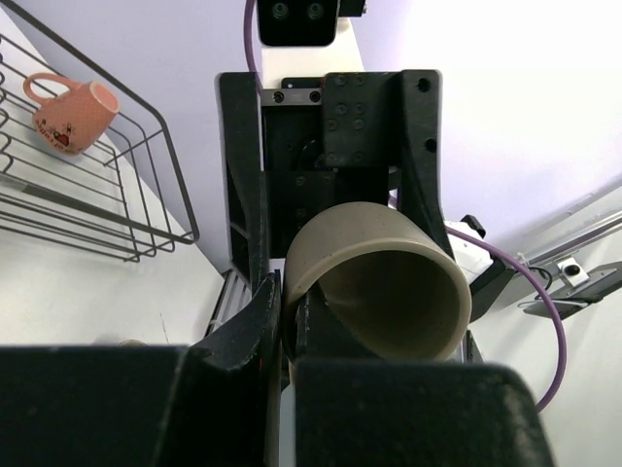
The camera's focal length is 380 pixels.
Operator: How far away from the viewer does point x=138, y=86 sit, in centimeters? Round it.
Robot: Roughly 66 cm.
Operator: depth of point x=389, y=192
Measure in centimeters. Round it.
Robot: 23 cm from the camera.
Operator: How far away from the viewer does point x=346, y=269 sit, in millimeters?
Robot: The camera is 172 mm from point x=346, y=269.
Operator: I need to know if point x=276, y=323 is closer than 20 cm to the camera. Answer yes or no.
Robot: Yes.
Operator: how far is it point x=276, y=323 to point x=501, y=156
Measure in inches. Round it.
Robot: 30 in
